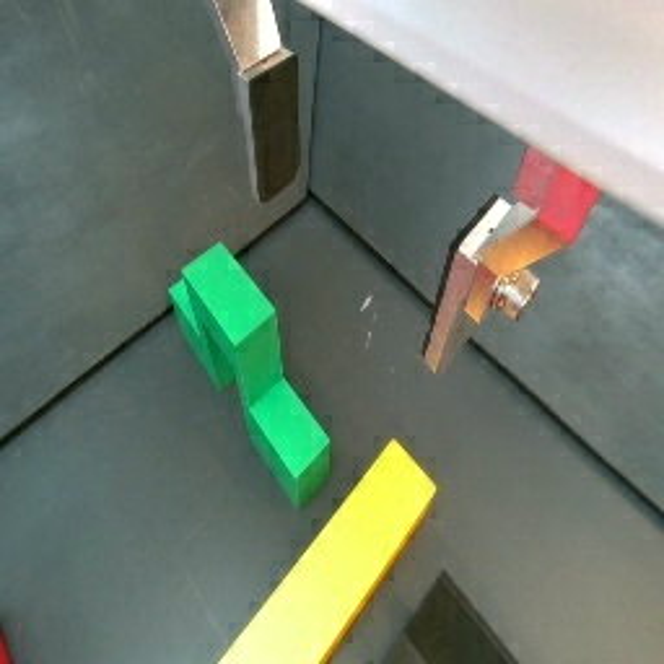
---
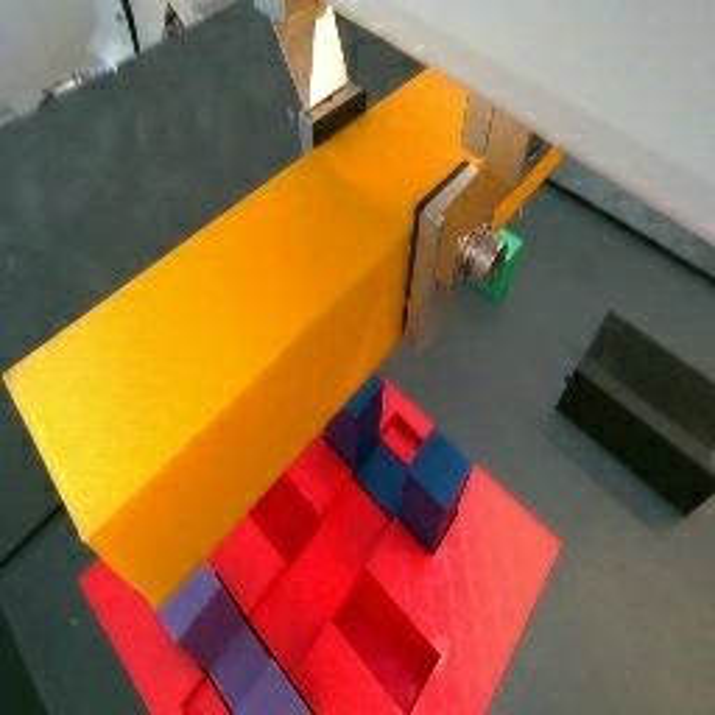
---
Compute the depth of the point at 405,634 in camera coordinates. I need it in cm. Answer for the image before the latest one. Roughly 24.6 cm.
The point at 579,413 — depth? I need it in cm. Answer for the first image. Roughly 31.1 cm.
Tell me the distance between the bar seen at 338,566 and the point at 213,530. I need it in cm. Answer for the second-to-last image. Roughly 9.6 cm.
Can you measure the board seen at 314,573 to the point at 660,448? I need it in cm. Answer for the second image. Roughly 28.3 cm.
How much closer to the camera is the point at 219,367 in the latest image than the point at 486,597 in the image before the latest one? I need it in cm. 16.4 cm.
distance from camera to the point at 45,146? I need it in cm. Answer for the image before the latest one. Roughly 30.4 cm.
